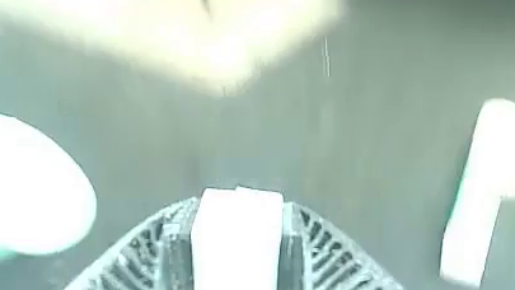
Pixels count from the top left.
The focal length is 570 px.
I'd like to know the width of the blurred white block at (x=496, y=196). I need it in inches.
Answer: 0.9
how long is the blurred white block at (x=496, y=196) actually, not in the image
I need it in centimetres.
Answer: 10.4
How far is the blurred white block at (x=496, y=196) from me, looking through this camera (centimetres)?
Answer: 30.6
